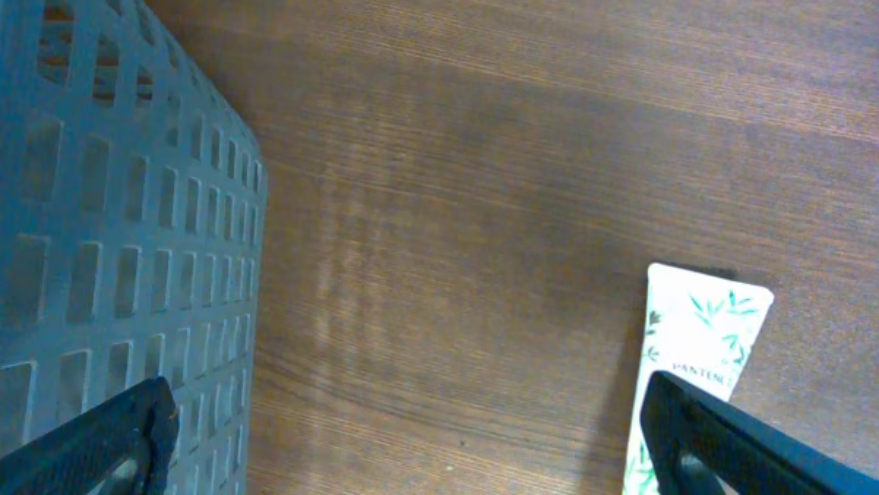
In the left-right direction, the grey perforated bin seen at (107, 189) is displaced from the claw by 4.2 in left.
To line the gripper up with the tube seen at (705, 311), it needs to move 8.1 in right.
In the gripper's frame, the grey perforated bin seen at (107, 189) sits relative to its pointing line, up or down, at 0.5 in up.
